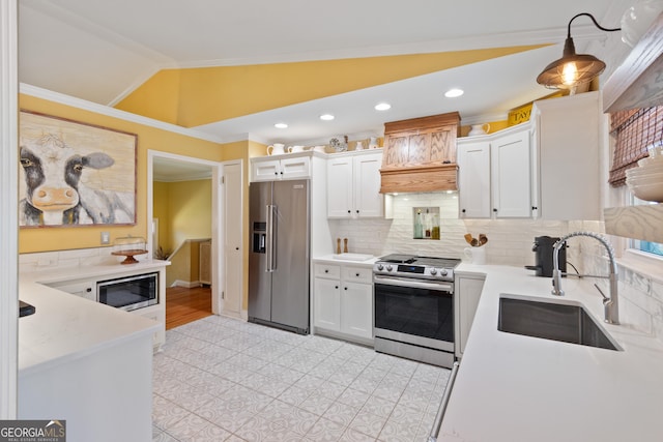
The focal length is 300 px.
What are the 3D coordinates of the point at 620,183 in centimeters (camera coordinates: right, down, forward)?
(164, -21, 171)

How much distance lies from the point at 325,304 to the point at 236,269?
4.68 feet

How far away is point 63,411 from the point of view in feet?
3.73

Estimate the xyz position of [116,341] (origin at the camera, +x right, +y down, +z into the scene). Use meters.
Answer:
(-0.89, 0.50, 1.24)

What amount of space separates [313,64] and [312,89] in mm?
209

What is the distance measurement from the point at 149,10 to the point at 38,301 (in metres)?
2.09

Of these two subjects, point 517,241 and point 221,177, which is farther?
point 221,177

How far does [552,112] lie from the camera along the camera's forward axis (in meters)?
2.14

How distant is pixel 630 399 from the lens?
0.82m

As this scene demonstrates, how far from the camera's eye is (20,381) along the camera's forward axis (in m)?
1.03

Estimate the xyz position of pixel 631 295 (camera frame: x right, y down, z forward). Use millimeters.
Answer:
(1476, 367, 1479)

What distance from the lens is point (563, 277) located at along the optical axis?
245 centimetres

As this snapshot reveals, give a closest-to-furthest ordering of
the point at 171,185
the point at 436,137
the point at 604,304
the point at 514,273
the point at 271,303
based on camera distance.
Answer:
the point at 604,304, the point at 514,273, the point at 436,137, the point at 271,303, the point at 171,185

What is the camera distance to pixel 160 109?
3.76 meters

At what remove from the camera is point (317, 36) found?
2.30 metres

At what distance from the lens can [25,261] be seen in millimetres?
2508

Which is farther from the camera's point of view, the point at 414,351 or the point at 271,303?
the point at 271,303

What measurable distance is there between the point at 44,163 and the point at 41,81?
1.26m

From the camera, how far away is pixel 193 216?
675cm

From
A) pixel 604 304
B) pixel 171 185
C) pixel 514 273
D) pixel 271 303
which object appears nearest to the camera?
pixel 604 304

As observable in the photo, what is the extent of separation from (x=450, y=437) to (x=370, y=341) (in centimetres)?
274

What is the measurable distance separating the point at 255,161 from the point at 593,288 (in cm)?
363

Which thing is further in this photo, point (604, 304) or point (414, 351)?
point (414, 351)
